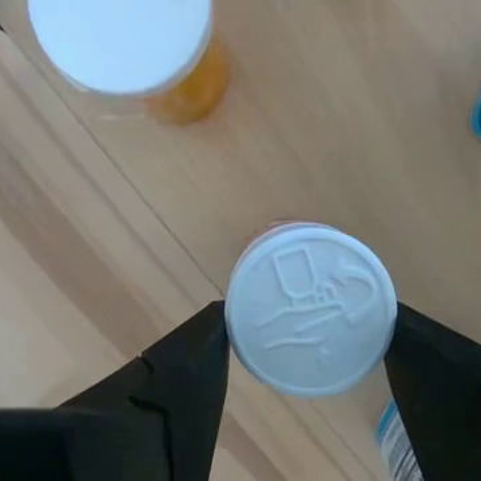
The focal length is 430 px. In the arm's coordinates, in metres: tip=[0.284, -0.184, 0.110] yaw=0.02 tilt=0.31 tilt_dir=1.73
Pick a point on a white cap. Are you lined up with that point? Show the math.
White cap: at (309, 299)
Spot straight below the gripper: (310, 317)
Gap right in the image: about -0.001 m
Gap up in the image: about 0.007 m
Image right, in the arm's axes = (cos(yaw), sin(yaw)) = (cos(0.02), sin(0.02)) = (1.000, 0.020)
Image up, in the arm's axes = (-sin(yaw), cos(yaw)) = (-0.020, 1.000)
Move = gap right * image right + gap up * image up = -0.001 * (1.000, 0.020) + 0.007 * (-0.020, 1.000) = (-0.001, 0.007) m
New position = tip + move = (0.284, -0.184) + (-0.001, 0.007) = (0.283, -0.177) m
Distance to move = sqrt((-0.001)^2 + 0.007^2) = 0.007 m
Lined up (within 0.02 m)? 0.007 < 0.02, so yes
